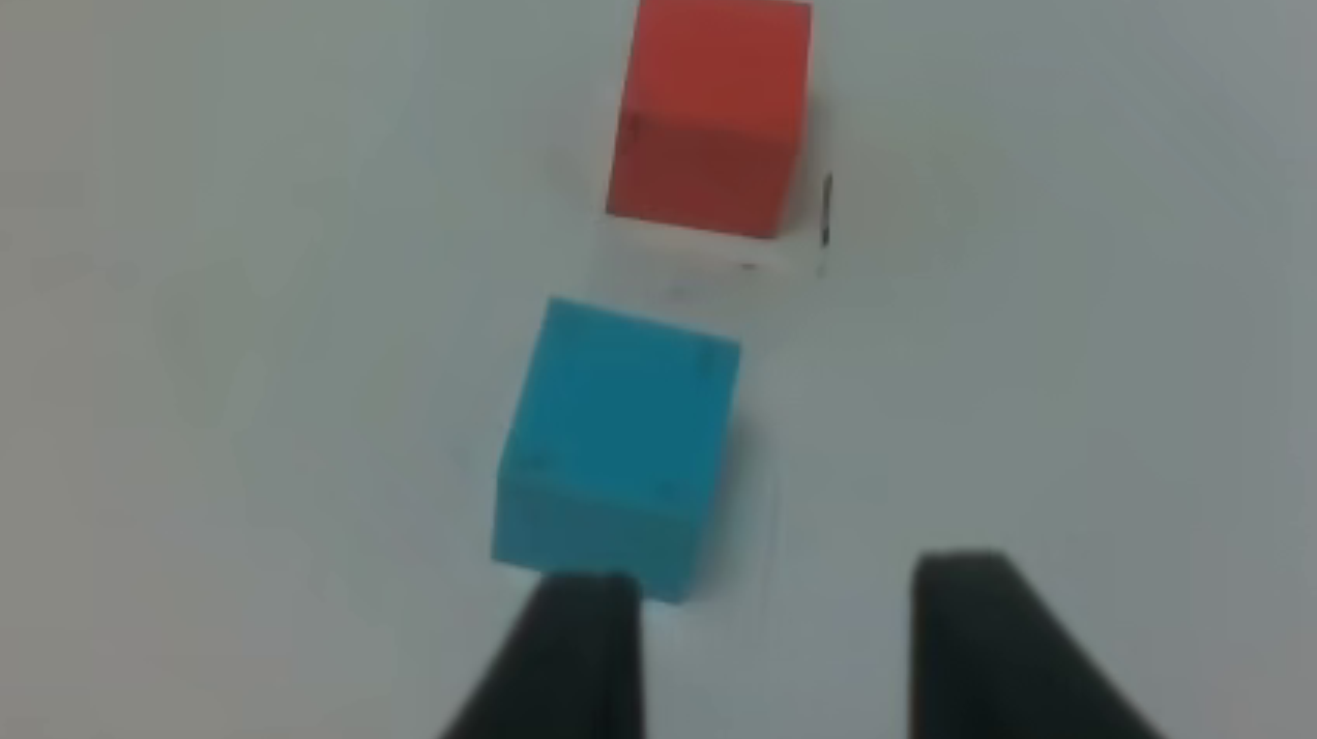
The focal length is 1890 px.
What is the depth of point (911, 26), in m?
0.483
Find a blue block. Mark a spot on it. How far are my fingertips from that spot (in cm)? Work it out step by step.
Where the fingertips would meet: pixel (735, 654), depth ≈ 12.0 cm
Blue block: pixel (622, 414), depth ≈ 36.2 cm
Ahead = object depth - fingertip depth = 36.2 - 12.0 = 24.2 cm
Right of the fingertips ≈ -1.7 cm
Down from the fingertips ≈ 1.5 cm
Total distance = sqrt(ahead^2 + right^2 + down^2) = sqrt(24.2^2 + (-1.7)^2 + 1.5^2) = 24.3 cm
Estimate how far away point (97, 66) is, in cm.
43.7
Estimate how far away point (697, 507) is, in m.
0.353
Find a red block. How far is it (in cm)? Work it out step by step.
Position in the image: (712, 100)
Edges: (626, 95), (804, 124)
Size in pixels = sqrt((804 - 626)^2 + (124 - 95)^2) = 180 px
Physical size ≈ 3.9 cm
Distance = focal length * physical size / size in pixels = 1890 * 3.9 / 180 = 41.0 cm
